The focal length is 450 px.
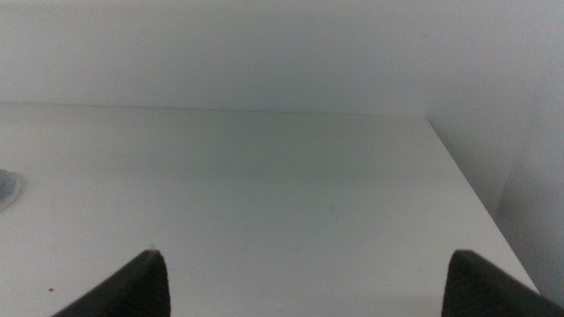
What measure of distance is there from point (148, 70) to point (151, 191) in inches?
9.04

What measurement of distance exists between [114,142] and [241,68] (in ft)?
0.631

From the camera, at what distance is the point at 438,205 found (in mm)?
449

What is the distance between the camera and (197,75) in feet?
2.026

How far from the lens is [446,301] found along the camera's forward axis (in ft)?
0.384

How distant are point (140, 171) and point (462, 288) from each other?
42.3cm

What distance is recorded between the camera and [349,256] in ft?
1.226

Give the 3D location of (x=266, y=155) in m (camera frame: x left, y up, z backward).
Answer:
(0.018, 0.004, -0.530)

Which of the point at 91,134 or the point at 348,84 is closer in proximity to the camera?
the point at 91,134

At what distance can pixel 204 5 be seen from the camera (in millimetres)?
574

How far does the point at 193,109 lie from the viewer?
0.642 m

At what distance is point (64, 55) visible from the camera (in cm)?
60.3

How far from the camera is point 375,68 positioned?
618 millimetres

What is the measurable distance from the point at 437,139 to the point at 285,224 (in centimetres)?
28.2

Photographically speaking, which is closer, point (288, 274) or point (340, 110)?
point (288, 274)

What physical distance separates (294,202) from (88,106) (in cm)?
36.4

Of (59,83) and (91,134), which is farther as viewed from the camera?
(59,83)

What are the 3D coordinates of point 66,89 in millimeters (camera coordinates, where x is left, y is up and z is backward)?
(297, 95, -625)

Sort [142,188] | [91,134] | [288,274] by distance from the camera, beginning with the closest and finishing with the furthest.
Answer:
1. [288,274]
2. [142,188]
3. [91,134]

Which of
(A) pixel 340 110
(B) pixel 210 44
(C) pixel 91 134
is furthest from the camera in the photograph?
(A) pixel 340 110

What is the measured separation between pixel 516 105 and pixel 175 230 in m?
0.512

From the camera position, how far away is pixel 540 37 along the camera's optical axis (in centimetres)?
60.0

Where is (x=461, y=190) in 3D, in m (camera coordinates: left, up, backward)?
(-0.188, -0.034, -0.477)
